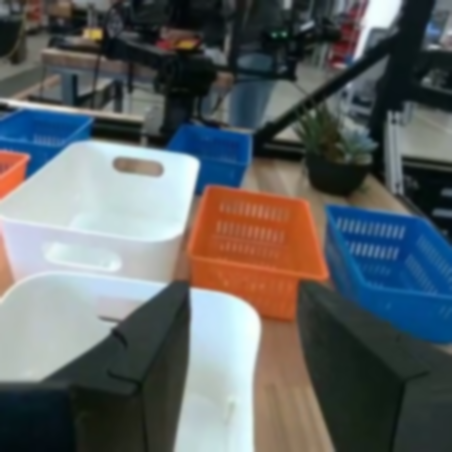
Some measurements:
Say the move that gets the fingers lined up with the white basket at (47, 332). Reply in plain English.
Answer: Shift 109 mm to the left and 83 mm down.
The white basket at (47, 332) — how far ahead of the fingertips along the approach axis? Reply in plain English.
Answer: I'd say 107 mm.
